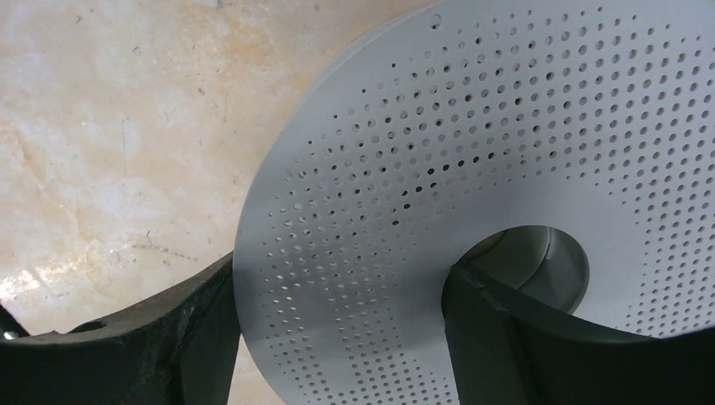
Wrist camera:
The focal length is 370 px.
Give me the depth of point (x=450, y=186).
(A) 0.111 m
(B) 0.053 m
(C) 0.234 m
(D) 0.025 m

A

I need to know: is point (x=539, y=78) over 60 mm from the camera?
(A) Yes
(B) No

A

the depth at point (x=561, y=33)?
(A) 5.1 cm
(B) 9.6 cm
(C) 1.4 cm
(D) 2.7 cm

B

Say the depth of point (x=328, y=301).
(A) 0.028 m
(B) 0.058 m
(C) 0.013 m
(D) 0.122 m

D

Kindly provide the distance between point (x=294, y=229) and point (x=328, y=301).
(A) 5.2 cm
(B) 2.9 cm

B

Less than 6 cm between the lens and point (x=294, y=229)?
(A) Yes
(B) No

B

